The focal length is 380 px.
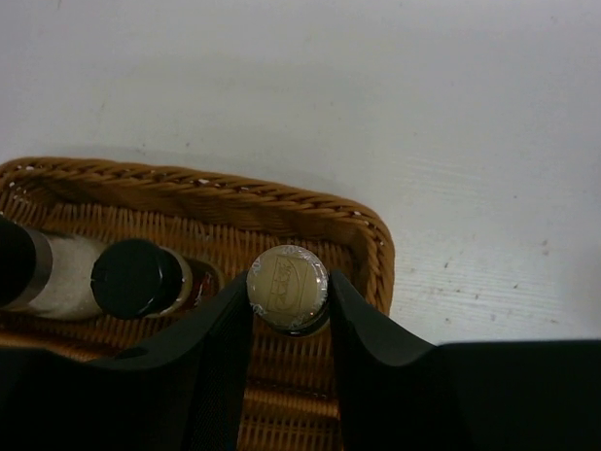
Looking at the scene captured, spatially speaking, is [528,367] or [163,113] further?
[163,113]

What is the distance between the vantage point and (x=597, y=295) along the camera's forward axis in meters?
0.277

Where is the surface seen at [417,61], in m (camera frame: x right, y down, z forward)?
(0.103, -0.144, 0.335)

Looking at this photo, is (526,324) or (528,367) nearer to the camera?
(528,367)

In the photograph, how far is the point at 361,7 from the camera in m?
0.353

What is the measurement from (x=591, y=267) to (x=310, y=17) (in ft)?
1.038

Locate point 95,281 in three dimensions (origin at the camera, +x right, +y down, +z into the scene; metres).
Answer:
(-0.102, 0.028, 0.190)

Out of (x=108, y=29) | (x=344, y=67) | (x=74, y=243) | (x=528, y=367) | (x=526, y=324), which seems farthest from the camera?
(x=108, y=29)

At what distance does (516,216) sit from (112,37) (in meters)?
0.396

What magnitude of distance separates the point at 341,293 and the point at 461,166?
0.235 meters

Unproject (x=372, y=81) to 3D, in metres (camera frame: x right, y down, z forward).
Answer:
(0.063, -0.126, 0.334)

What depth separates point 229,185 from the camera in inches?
10.02

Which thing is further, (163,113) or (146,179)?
(163,113)

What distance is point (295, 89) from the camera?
1.106 feet

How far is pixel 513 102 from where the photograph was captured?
31.9 cm

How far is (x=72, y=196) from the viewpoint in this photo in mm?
300

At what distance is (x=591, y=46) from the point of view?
32.7cm

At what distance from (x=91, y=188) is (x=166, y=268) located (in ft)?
0.432

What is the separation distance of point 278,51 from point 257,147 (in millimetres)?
96

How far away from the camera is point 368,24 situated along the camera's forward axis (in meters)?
0.348

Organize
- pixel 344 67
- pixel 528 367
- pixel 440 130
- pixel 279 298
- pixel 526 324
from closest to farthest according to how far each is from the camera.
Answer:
pixel 528 367, pixel 279 298, pixel 526 324, pixel 440 130, pixel 344 67

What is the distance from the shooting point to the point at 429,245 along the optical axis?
295mm

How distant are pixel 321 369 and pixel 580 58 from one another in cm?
33.9
